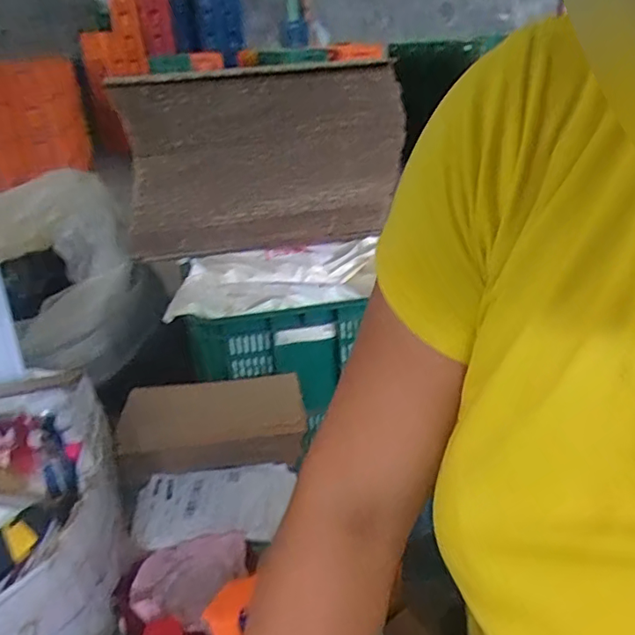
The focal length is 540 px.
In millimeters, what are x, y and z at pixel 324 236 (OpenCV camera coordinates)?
(13, -163, 1082)

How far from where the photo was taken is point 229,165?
0.971 m

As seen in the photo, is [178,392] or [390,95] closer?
[178,392]

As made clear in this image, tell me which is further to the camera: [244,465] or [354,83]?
[354,83]

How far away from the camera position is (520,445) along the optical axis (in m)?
0.201

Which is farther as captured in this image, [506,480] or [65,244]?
[65,244]

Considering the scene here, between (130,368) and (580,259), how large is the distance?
38.08 inches

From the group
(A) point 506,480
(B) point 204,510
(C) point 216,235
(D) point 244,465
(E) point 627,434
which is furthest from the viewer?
(C) point 216,235

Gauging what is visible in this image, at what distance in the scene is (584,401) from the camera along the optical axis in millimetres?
182

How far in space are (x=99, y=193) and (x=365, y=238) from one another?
2.076 ft

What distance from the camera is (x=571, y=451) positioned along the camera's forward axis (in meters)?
0.187

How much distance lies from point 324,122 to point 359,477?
2.658ft

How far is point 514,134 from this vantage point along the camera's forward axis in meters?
0.200

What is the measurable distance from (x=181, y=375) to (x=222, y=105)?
1.695ft

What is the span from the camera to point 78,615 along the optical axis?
547 millimetres

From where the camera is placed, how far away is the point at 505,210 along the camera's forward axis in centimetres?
20.3

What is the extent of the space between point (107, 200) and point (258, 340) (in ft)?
2.158

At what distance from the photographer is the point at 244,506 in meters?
0.705

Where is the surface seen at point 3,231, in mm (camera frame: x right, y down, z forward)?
(-635, -173, 1091)

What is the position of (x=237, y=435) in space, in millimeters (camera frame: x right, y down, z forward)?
(-109, 161, 736)

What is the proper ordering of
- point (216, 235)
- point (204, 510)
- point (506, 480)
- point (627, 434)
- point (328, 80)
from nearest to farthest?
point (627, 434)
point (506, 480)
point (204, 510)
point (328, 80)
point (216, 235)

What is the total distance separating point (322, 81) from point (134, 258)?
0.472 m

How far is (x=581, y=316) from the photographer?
0.595 ft
